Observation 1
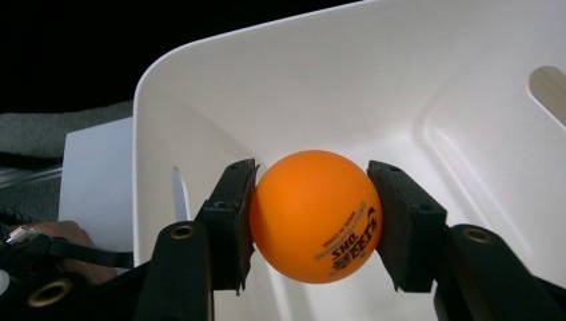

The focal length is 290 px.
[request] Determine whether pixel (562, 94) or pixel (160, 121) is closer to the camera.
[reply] Pixel (160, 121)
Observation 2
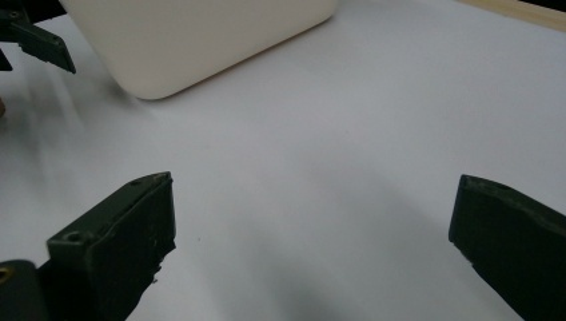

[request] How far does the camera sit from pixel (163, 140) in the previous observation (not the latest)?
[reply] ~16.2 cm
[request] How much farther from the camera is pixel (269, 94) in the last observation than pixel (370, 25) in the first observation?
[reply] 5.8 cm
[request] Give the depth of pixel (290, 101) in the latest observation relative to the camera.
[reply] ~24.4 cm
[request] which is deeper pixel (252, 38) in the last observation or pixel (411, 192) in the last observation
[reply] Pixel (252, 38) in the last observation
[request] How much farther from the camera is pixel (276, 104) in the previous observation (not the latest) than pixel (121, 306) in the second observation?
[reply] 16.1 cm
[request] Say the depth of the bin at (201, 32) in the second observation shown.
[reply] ~23.1 cm
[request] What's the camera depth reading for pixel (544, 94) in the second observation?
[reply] ~22.0 cm
